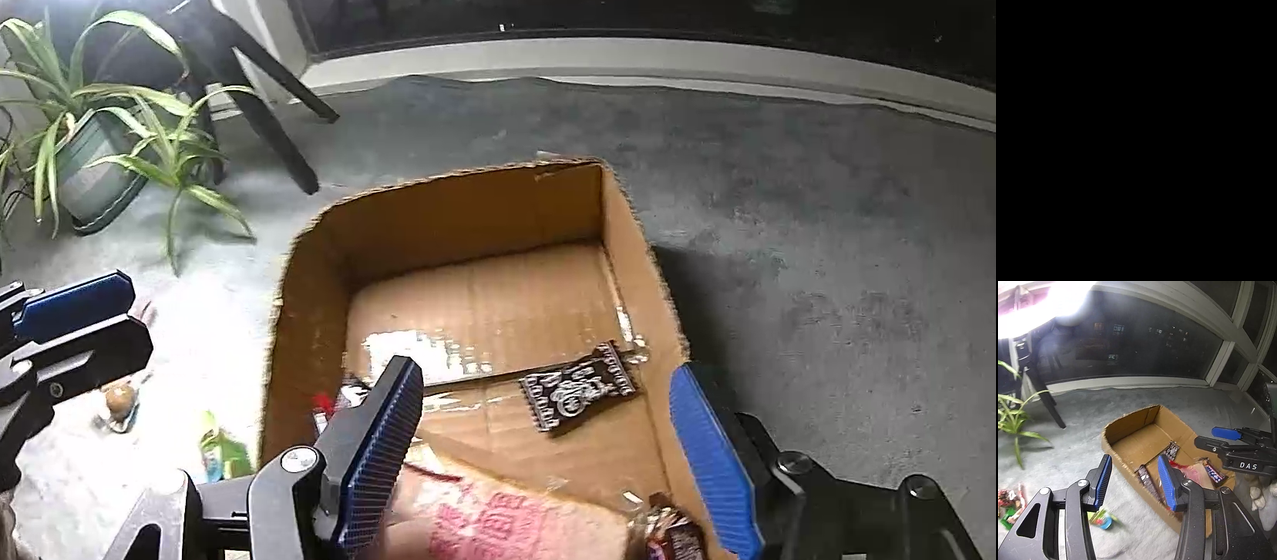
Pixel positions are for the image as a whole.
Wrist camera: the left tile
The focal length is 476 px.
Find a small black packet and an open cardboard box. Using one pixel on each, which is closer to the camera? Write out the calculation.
Small black packet: at (579, 386), depth ~ 21.7 cm
Open cardboard box: at (463, 213), depth ~ 25.5 cm
Comparison: 21.7 < 25.5
Closer: small black packet
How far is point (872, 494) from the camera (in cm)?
6.2
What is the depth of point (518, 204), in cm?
25.5
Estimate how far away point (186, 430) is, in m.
0.223
